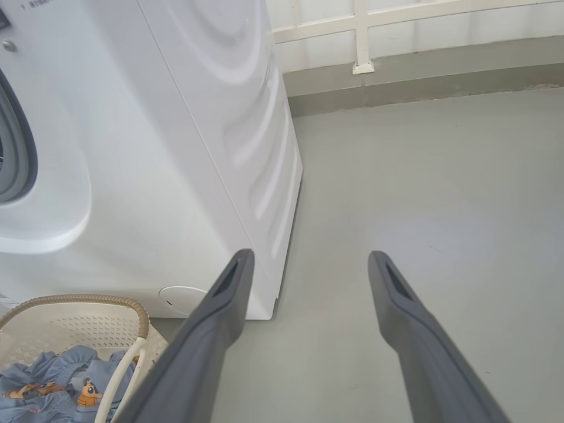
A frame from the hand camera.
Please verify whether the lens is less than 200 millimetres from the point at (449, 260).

No

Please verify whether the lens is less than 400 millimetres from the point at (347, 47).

No

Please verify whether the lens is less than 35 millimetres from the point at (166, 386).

No

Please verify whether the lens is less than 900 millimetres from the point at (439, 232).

Yes

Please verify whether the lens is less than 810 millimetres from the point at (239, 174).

Yes

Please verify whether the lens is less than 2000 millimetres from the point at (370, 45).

Yes

